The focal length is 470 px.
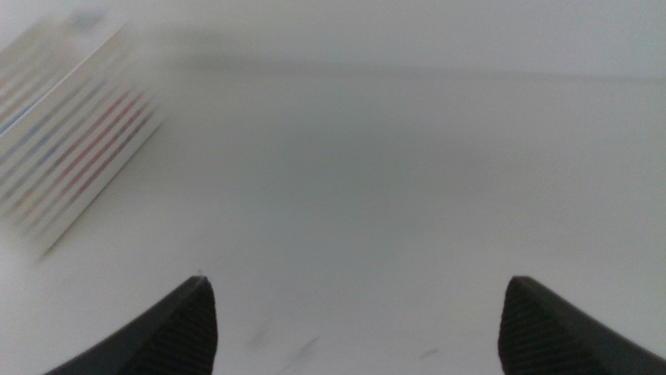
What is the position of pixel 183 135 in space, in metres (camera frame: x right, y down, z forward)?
(-0.200, -0.075, 0.660)

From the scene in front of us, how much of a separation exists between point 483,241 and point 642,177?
16.2 cm

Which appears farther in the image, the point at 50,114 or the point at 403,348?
the point at 50,114

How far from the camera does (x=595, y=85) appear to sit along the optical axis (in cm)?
53.3

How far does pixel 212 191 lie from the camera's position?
0.571 m

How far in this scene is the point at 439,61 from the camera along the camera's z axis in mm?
595

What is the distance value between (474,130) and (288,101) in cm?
25.6

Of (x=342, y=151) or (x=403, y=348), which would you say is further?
(x=342, y=151)

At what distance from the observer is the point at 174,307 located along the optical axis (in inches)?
3.84

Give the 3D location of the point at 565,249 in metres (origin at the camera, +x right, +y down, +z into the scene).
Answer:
(0.209, 0.052, 0.412)

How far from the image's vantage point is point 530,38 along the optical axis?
528 millimetres

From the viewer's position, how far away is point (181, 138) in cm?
65.8

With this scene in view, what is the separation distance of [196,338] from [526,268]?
1.204 ft

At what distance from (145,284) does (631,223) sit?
1.548 ft

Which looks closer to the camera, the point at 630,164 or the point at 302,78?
the point at 630,164

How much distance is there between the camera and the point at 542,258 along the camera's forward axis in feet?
1.352

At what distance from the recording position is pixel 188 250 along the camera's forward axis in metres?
0.516

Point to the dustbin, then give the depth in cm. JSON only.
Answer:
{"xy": [73, 156], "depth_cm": 57.2}
